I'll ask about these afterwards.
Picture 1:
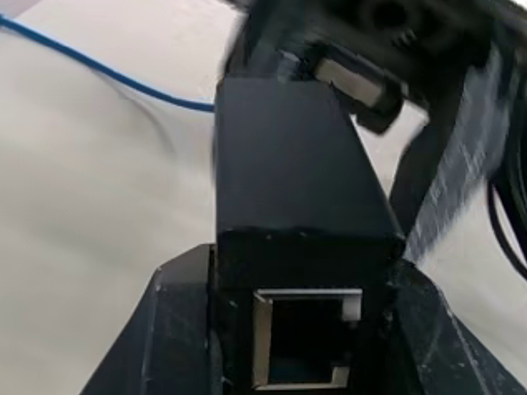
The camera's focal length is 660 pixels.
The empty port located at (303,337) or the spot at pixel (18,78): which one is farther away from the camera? spot at pixel (18,78)
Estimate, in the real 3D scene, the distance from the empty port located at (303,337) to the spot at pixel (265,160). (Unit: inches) 0.9
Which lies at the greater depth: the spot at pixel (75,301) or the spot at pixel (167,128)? spot at pixel (167,128)
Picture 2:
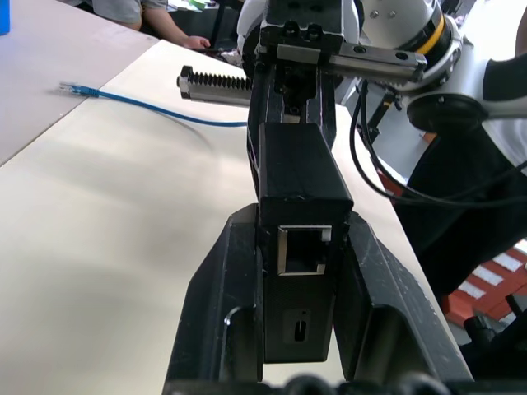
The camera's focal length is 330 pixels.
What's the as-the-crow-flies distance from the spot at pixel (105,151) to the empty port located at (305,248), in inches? 11.3
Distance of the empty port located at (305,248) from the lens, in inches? 2.9
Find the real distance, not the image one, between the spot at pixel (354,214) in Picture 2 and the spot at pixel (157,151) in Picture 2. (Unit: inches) 11.4
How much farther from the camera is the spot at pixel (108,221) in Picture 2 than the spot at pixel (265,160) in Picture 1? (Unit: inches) 6.2
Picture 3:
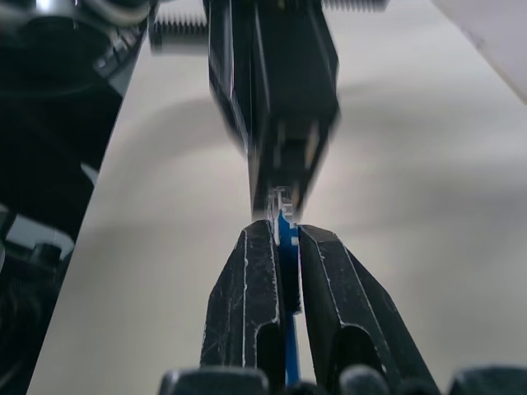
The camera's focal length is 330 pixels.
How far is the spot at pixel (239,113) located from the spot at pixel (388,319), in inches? 2.7
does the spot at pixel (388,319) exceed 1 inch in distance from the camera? yes
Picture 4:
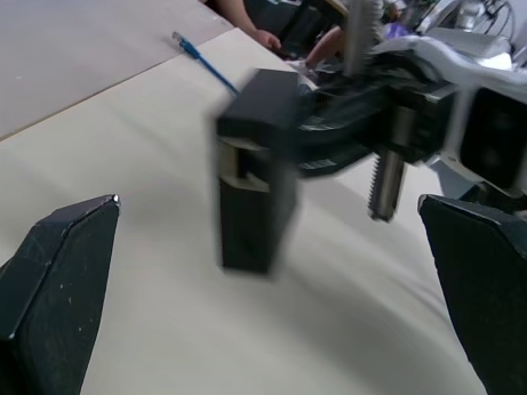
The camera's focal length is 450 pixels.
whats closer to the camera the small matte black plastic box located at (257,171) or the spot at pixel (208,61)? small matte black plastic box located at (257,171)
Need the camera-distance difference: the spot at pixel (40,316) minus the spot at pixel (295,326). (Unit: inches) -8.5
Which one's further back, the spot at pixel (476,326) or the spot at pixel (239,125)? spot at pixel (239,125)
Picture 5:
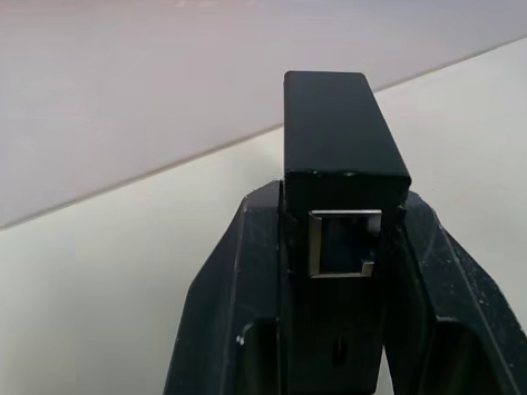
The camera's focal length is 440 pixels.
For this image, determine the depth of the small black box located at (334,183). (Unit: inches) 2.6
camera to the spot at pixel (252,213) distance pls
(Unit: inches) 3.1
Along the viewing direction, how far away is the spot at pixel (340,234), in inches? 2.7
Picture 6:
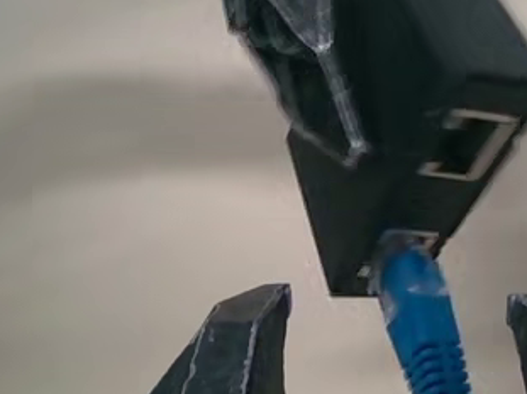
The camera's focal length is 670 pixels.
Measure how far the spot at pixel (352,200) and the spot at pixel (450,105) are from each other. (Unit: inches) 1.1
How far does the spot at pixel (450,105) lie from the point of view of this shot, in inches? 3.9
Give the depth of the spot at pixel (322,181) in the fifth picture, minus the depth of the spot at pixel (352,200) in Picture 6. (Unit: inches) -2.1
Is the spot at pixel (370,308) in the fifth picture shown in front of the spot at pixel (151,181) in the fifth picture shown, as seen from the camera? yes
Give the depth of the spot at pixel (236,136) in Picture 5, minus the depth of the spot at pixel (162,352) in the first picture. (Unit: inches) 4.5
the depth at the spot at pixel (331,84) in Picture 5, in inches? 3.6
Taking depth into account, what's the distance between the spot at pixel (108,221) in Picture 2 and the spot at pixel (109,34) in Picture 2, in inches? 17.9
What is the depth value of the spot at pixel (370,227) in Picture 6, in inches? 4.6
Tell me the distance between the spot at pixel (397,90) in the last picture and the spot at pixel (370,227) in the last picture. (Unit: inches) 1.0
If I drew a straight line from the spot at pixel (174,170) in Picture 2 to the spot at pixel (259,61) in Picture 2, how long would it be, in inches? 8.0
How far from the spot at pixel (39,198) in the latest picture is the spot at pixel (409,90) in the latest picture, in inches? 9.4
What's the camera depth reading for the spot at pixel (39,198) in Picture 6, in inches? 12.2
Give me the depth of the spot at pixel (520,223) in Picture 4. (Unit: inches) 3.2
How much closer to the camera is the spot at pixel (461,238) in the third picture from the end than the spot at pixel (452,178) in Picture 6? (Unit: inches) 0.8
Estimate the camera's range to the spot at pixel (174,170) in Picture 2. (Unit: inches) 12.6
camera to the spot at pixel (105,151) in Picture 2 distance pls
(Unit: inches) 12.1
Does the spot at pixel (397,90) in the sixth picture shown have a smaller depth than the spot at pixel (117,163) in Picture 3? yes
